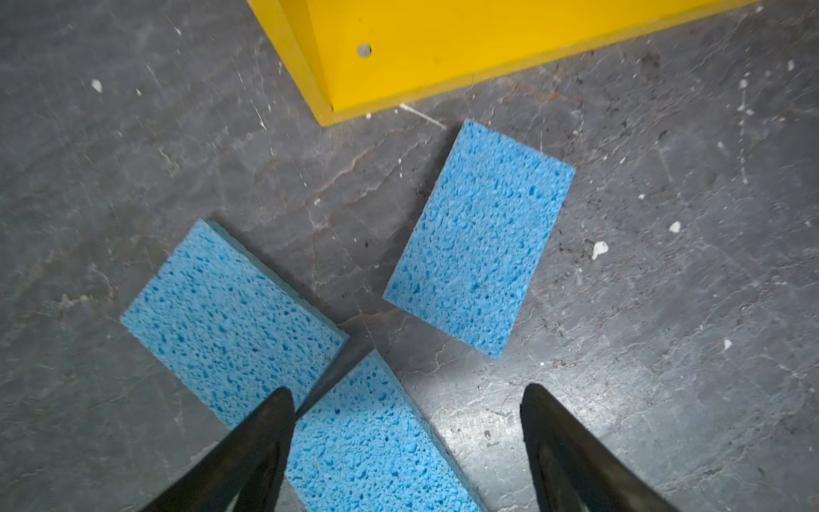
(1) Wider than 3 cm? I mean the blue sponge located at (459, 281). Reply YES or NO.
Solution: YES
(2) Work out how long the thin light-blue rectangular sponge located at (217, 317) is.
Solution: Approx. 12.0 cm
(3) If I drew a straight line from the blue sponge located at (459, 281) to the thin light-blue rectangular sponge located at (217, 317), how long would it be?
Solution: Approx. 15.1 cm
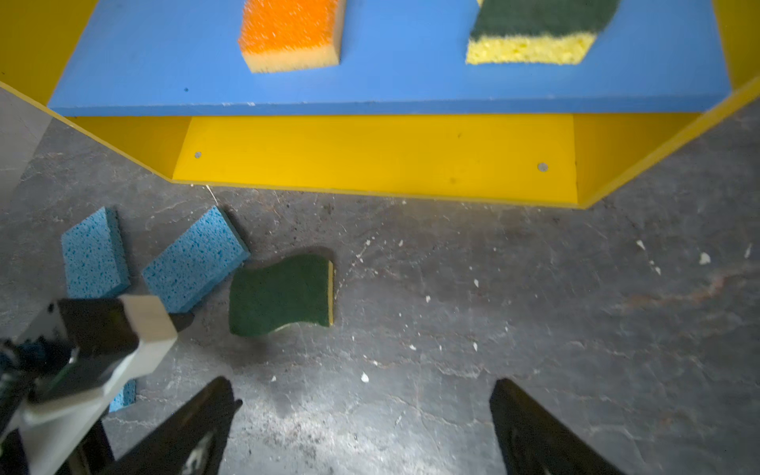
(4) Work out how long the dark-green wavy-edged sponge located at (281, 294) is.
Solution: Approx. 11.4 cm
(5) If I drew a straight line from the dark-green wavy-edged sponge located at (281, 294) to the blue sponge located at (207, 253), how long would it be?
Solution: Approx. 11.3 cm
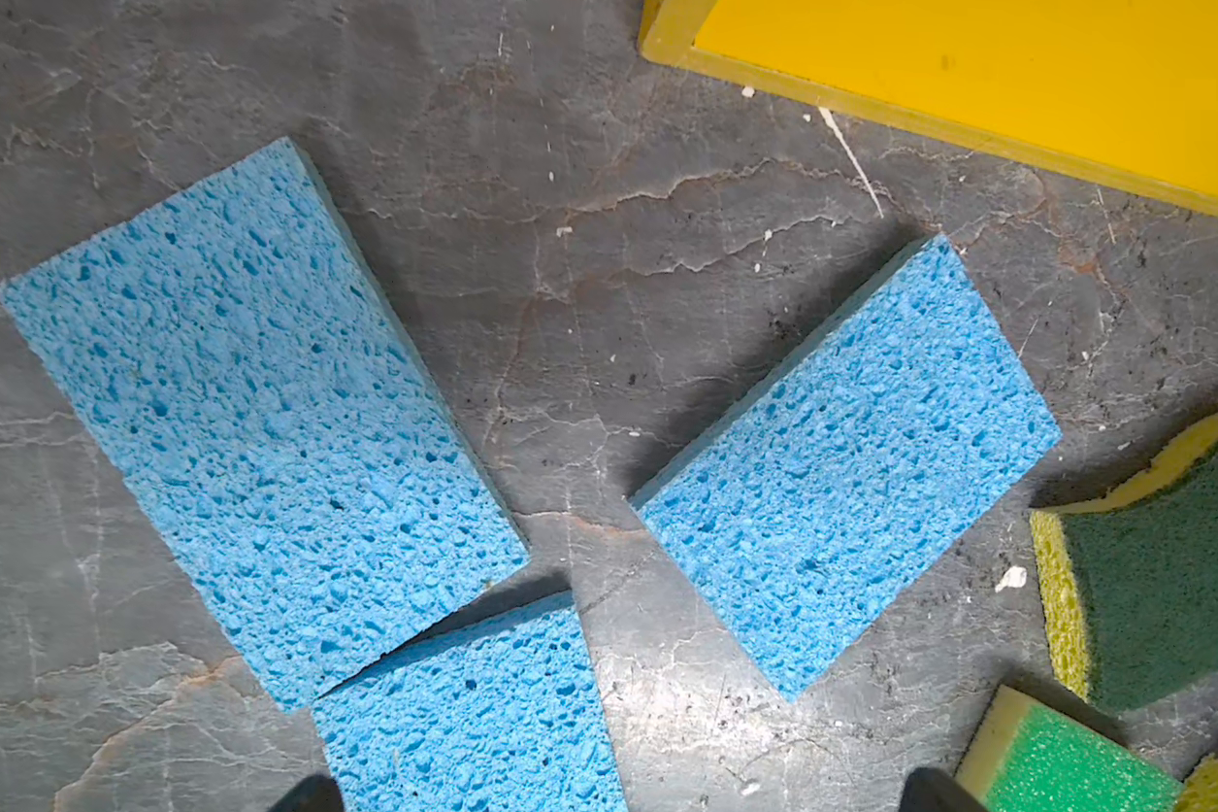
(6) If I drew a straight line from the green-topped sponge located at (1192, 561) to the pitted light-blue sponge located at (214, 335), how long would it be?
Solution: Approx. 29.9 cm
